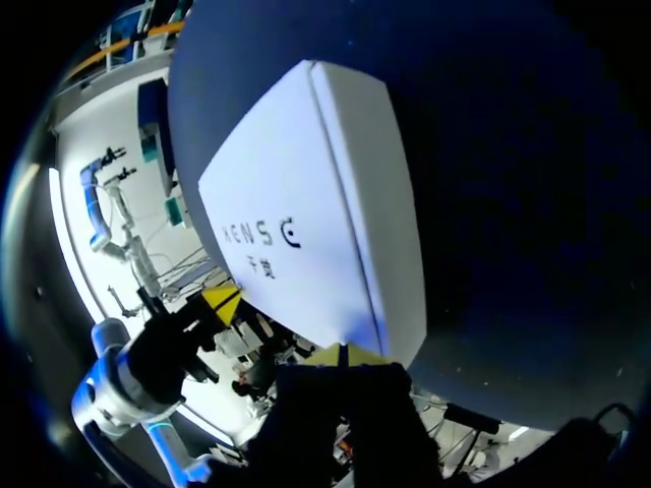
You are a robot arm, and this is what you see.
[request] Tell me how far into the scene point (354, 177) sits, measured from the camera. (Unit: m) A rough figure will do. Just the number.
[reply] 0.06
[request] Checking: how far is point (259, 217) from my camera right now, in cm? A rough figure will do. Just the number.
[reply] 11
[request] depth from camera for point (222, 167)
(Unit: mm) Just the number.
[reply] 117
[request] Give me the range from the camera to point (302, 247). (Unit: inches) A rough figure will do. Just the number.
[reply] 4
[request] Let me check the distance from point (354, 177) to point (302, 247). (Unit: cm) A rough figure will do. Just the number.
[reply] 4
